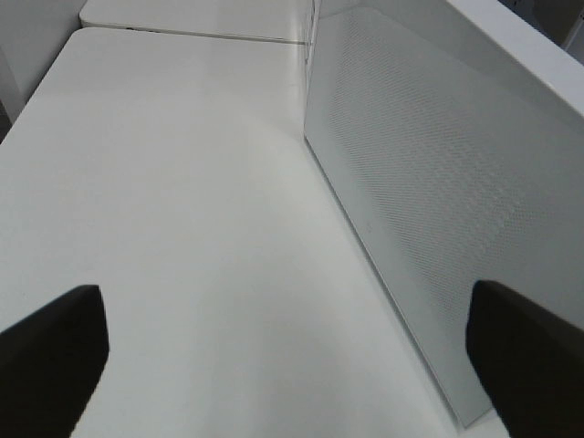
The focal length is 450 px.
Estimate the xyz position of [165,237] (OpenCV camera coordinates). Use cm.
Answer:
(-11.7, 3.6, 42.4)

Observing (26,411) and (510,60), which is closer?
(26,411)

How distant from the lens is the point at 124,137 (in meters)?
0.514

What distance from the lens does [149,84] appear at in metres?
0.583

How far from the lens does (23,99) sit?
55.3 cm

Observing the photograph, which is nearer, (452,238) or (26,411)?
(26,411)

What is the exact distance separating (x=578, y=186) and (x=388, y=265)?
0.211 meters

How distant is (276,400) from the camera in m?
0.332

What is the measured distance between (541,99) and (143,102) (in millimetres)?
463

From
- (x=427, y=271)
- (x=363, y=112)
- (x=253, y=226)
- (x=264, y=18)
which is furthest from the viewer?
(x=264, y=18)

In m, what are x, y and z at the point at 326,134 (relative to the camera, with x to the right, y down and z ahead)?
(0.038, -0.068, 0.471)

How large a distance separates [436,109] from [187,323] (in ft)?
0.823

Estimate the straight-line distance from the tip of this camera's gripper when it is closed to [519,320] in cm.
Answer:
5.5

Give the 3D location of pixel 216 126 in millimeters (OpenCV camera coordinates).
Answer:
(-87, -86, 535)

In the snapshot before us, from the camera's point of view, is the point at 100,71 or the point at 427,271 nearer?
the point at 427,271

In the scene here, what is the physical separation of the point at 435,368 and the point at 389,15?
0.868 feet

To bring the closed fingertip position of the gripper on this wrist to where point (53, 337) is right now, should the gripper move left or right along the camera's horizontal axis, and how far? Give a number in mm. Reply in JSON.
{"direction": "left", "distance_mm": 49}

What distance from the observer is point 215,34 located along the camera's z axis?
67.0 cm

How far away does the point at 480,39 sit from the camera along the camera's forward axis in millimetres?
235

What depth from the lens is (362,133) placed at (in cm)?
38.8

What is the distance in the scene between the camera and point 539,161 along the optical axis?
216 mm

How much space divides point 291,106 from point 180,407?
368 mm

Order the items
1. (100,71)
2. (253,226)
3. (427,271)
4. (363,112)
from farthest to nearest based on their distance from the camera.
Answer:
(100,71) → (253,226) → (363,112) → (427,271)

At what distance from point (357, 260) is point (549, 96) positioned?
244 millimetres

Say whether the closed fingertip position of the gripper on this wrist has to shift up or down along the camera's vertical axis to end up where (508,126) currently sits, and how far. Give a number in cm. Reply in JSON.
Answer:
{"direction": "up", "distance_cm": 6.9}

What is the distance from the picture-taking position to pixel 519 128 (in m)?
0.223

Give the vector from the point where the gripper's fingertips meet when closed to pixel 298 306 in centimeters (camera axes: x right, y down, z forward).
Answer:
(0.7, 5.9, 26.3)
